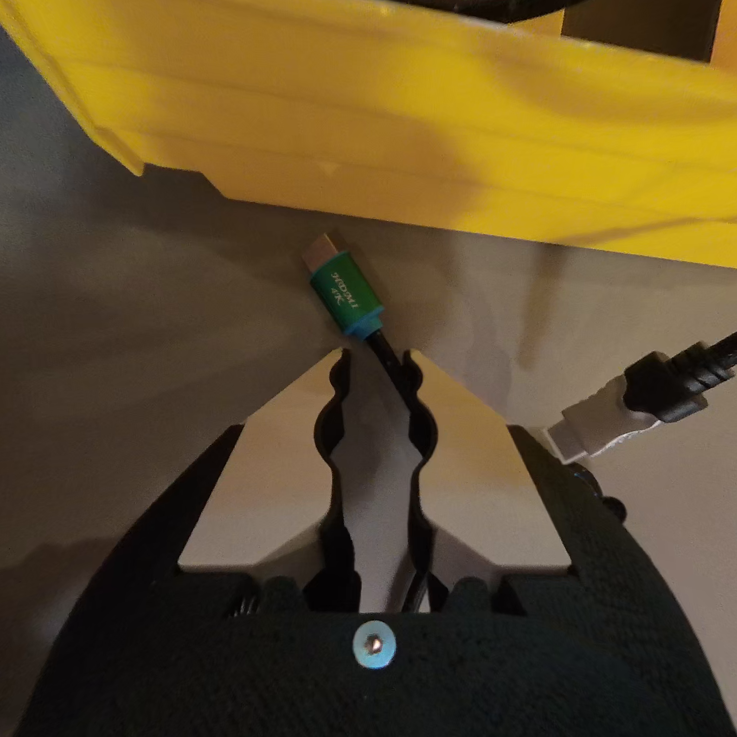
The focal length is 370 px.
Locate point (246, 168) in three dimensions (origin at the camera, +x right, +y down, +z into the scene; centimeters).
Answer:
(-3.7, -6.1, 11.8)

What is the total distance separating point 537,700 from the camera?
0.140ft

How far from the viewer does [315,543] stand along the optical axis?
0.07m

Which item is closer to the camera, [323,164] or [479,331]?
[323,164]

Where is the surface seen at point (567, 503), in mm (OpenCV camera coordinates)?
(40, 27, 72)

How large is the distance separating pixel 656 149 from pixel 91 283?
0.19 m

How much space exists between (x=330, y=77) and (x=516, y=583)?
0.10 m

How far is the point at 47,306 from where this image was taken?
0.488 feet

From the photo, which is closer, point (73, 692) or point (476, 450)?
point (73, 692)

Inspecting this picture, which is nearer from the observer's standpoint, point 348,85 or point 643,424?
point 348,85

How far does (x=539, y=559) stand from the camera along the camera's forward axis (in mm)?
62

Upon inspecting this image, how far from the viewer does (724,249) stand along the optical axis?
0.14m

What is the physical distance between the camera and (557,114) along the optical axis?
8.0 cm

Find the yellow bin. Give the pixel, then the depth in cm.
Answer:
(366, 109), 8.4 cm

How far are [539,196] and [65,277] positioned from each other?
0.570 ft

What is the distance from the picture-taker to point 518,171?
103mm

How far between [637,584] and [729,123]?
0.09 m

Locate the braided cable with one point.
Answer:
(390, 369)

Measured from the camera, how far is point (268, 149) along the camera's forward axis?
105 mm
